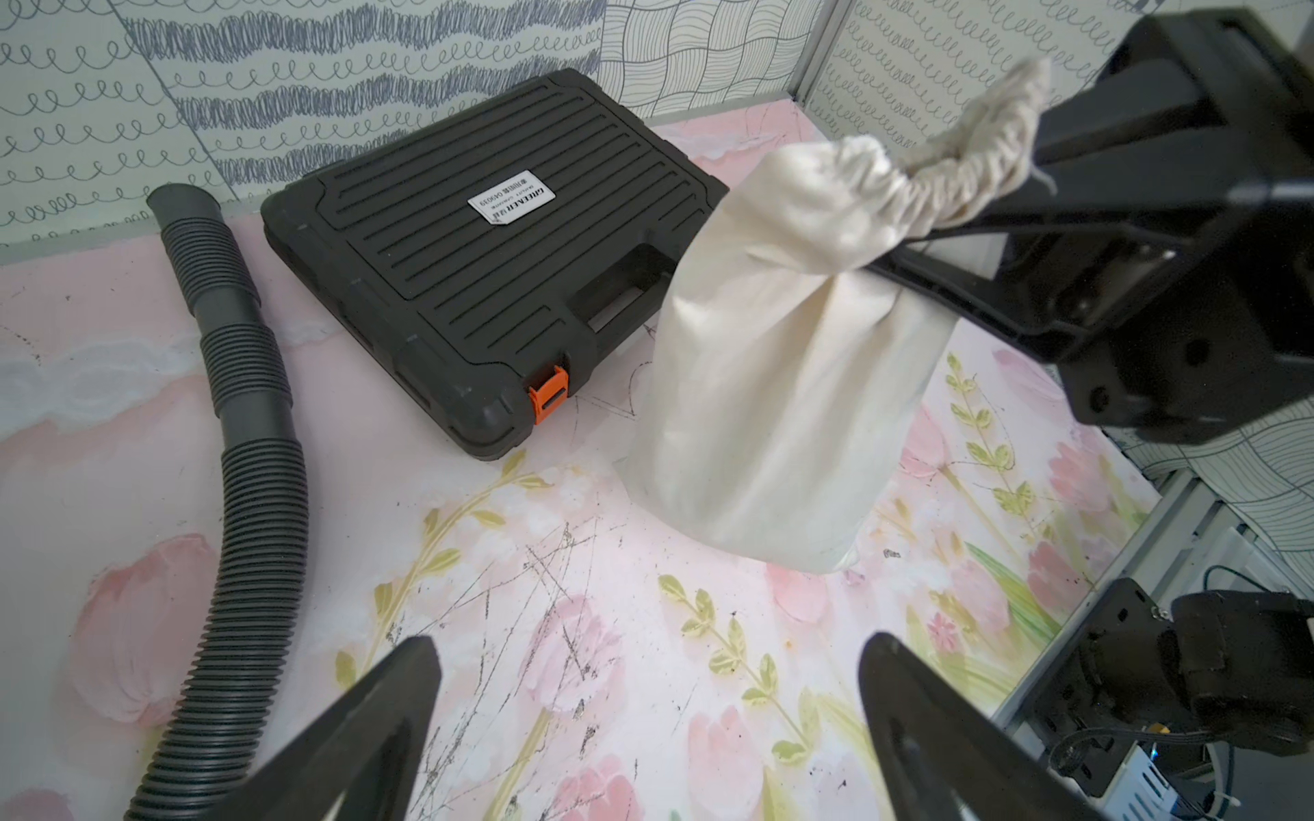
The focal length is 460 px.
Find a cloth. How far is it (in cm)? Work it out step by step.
Position in the image: (801, 349)
Edge pixels: (705, 224), (949, 336)
Apparent span = sqrt((949 - 705)**2 + (336 - 224)**2) = 268 px
True span ~ 9.4 cm
Distance from the camera = focal length * true span / apparent span = 460 * 9.4 / 268 = 16.1 cm
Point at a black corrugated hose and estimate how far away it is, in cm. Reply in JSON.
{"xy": [212, 733], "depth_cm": 25.4}
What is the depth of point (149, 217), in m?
0.440
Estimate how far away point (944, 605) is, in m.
0.417
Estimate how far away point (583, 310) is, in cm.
41.4
